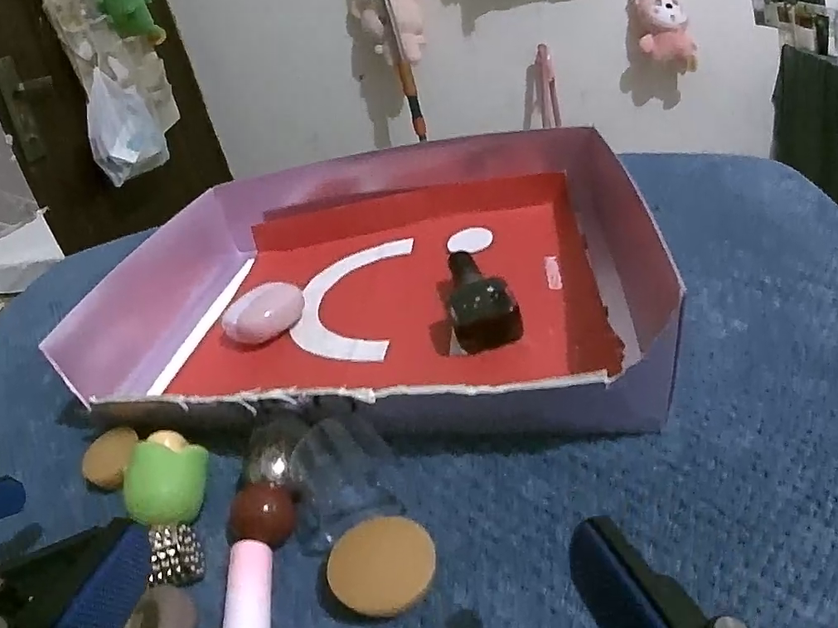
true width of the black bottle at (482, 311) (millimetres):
34
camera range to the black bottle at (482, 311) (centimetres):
24.4
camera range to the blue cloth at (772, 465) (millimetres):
152
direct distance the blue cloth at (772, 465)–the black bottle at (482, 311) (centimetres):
15.5
